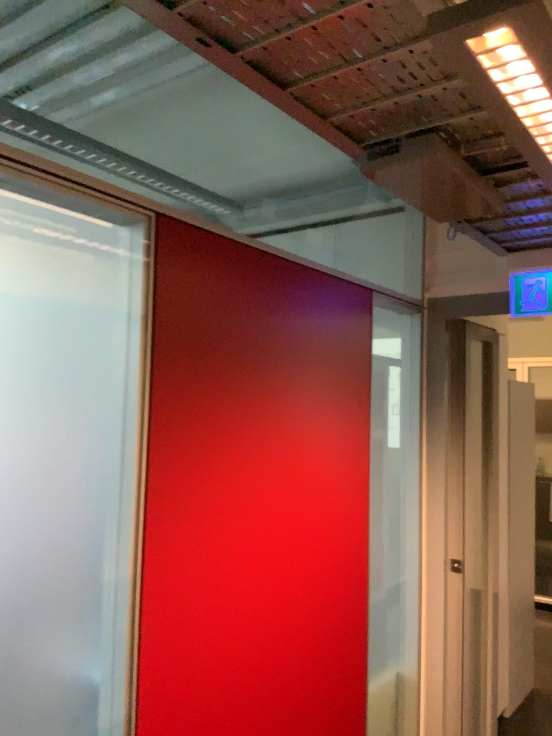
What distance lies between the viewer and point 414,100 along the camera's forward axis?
124cm

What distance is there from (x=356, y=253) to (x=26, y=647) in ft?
6.57

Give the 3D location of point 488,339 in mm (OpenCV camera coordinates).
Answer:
(1006, -98, 2910)

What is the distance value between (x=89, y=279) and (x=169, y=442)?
0.41m

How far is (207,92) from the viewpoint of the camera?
3242mm

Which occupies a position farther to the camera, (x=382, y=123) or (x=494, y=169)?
(x=494, y=169)

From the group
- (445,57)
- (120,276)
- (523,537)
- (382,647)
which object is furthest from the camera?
(523,537)

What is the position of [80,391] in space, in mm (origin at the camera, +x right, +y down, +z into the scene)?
(-424, 68, 1350)

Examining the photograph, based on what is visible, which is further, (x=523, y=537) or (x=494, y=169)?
(x=523, y=537)

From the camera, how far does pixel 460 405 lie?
2.68 m

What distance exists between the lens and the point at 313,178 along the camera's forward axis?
3.48 meters

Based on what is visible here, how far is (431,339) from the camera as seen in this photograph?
266cm

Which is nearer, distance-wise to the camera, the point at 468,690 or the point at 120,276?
the point at 120,276

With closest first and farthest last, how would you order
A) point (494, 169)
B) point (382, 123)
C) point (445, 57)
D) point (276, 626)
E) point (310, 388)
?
point (445, 57) < point (382, 123) < point (494, 169) < point (276, 626) < point (310, 388)

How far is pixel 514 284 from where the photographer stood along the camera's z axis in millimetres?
2414

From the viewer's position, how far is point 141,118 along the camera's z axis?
11.9 feet

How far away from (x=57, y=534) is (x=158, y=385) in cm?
37

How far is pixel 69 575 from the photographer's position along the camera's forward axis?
131 centimetres

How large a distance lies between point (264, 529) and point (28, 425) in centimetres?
74

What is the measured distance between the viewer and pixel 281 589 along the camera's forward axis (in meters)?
1.76

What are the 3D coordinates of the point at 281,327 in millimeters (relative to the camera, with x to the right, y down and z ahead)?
(20, -93, 1786)

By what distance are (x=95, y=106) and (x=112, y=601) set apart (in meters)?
2.97

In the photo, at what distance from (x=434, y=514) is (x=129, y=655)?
1.59 m
